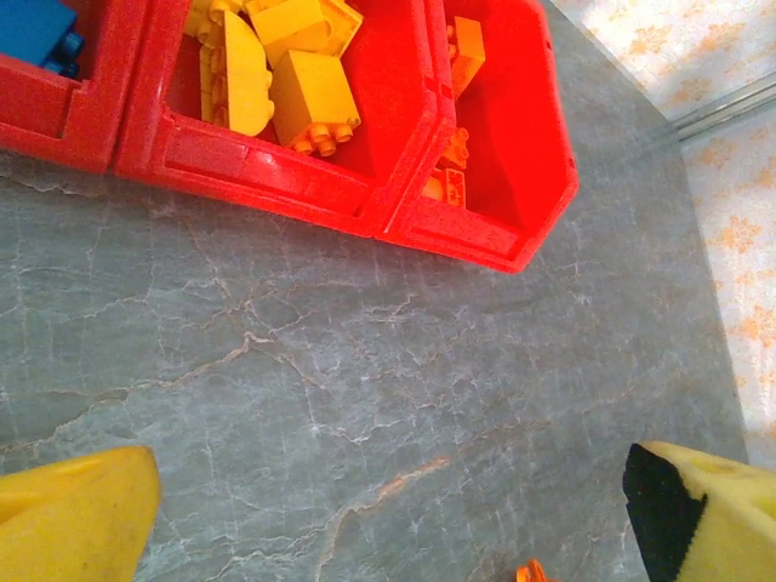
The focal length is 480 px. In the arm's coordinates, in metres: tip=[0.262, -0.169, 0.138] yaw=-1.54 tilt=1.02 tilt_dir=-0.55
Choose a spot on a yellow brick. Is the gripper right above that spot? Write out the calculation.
Yellow brick: pixel (317, 115)
Where the gripper would land: (176, 466)
Error right in the picture ≈ 0.033 m
Error up in the picture ≈ 0.159 m
Picture right, in the arm's axes = (cos(yaw), sin(yaw)) = (cos(-1.54), sin(-1.54)) = (0.031, -1.000)
Picture up, in the arm's axes = (-sin(yaw), cos(yaw)) = (1.000, 0.031)
Move = error right × picture right + error up × picture up = 0.033 × (0.031, -1.000) + 0.159 × (1.000, 0.031) = (0.160, -0.028) m
Goal = tip + move = (0.262, -0.169) + (0.160, -0.028) = (0.422, -0.197) m
Distance to move = √(0.160² + (-0.028)²) = 0.162 m
Lined up (within 0.02 m)? 0.162 ≥ 0.02, so no
